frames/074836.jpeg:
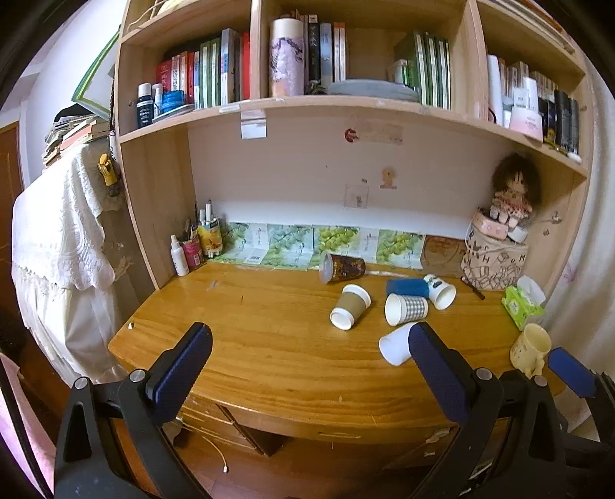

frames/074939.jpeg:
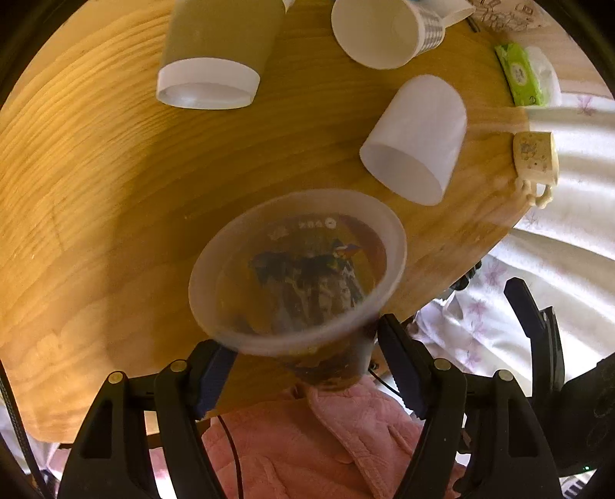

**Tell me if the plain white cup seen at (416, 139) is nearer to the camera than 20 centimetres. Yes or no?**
Yes

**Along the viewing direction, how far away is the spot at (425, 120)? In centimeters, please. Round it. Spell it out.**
Twelve centimetres

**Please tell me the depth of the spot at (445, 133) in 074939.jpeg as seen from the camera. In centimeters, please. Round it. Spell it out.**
Twelve centimetres

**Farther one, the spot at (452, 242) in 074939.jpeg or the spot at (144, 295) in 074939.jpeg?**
The spot at (452, 242) in 074939.jpeg

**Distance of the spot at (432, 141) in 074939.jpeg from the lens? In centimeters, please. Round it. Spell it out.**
Twelve centimetres

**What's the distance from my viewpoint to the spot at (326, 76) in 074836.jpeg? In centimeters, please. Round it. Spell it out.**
Thirty-nine centimetres

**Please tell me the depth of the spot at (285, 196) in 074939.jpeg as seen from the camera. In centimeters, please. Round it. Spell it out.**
Fifteen centimetres

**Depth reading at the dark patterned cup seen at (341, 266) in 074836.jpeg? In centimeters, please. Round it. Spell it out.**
Sixty-one centimetres

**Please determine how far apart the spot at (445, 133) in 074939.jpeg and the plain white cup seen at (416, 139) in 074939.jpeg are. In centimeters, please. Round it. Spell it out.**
Three centimetres

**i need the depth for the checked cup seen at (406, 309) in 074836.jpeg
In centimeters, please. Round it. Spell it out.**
Forty-six centimetres

